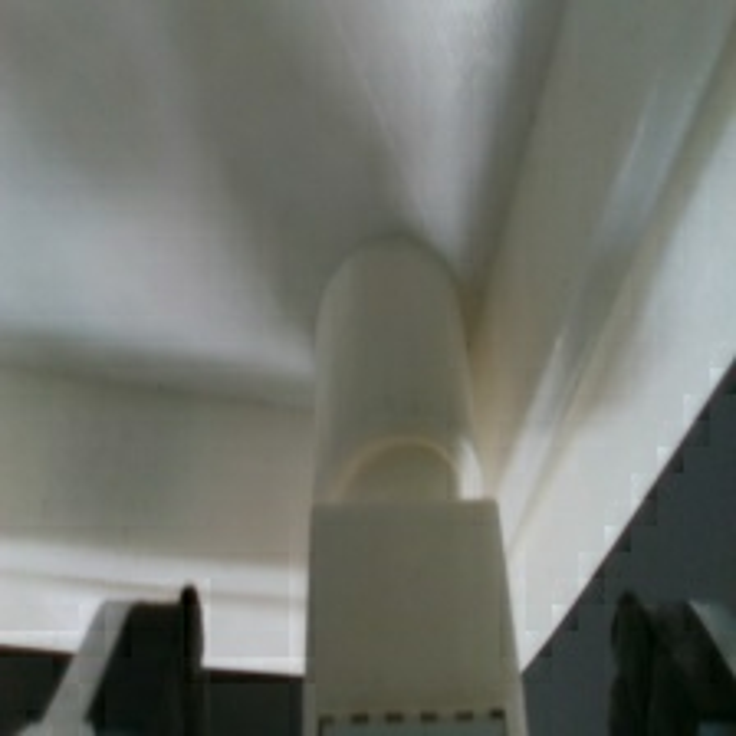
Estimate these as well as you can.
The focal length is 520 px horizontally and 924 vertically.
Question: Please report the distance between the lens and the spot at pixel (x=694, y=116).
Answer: 0.065 m

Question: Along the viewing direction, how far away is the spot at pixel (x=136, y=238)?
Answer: 0.105 m

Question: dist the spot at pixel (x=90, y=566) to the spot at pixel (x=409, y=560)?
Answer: 0.071 m

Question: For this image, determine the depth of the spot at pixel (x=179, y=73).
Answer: 0.090 m

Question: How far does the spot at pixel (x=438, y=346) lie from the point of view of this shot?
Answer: 0.102 m

